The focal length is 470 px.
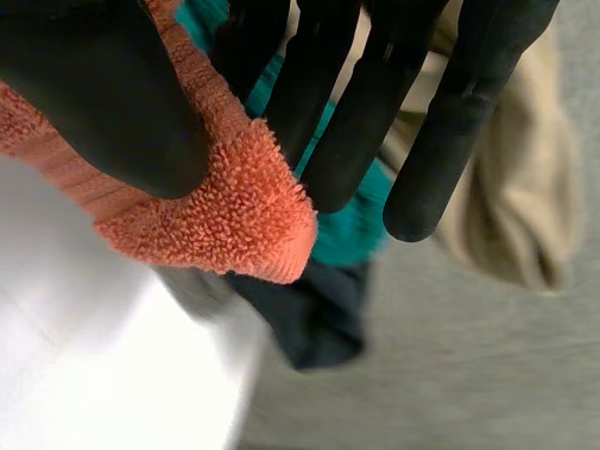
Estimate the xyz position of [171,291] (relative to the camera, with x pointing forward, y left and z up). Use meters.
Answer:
(0.259, 0.072, -0.037)

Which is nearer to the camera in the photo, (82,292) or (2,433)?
(2,433)

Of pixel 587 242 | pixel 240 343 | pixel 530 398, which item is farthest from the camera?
pixel 530 398

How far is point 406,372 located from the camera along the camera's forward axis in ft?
3.16

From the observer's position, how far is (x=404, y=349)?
92.8 cm

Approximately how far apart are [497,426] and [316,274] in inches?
37.93

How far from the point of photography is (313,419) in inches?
44.29

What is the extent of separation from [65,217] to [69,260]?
2.0 centimetres

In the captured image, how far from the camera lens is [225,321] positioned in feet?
0.92

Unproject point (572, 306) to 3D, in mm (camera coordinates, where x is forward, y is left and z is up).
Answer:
(796, -446, -135)

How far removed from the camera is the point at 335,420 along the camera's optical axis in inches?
43.55

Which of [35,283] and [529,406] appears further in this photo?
[529,406]

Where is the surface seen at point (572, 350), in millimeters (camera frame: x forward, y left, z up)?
(849, -476, -221)

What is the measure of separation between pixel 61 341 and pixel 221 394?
0.12 meters

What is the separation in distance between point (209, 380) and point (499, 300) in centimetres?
67.4

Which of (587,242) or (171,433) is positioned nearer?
(171,433)

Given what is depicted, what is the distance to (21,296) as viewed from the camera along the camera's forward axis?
0.585 feet

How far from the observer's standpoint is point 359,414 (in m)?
1.07

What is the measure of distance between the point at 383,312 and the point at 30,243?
0.76 meters

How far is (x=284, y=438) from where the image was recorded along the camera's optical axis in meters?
1.20

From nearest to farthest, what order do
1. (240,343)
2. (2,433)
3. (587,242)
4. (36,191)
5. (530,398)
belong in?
(2,433) → (36,191) → (240,343) → (587,242) → (530,398)

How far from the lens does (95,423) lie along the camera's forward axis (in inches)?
7.62

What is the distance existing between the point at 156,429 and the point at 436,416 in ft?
3.05
